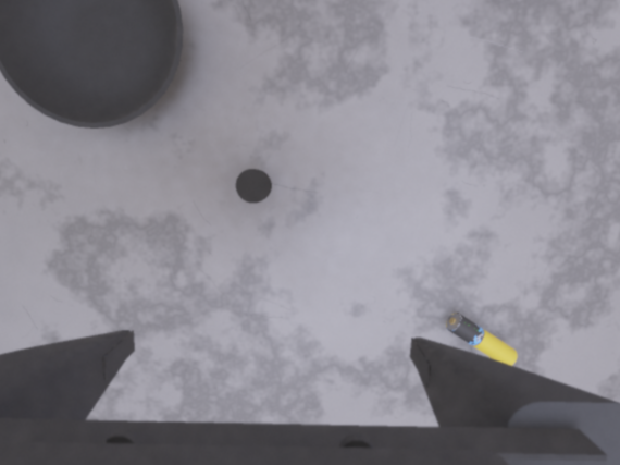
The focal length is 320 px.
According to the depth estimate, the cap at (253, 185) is 20.2 centimeters from the camera.
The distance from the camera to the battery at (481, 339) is 21.9 centimeters.
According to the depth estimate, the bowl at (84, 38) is 19.4 centimeters from the camera.
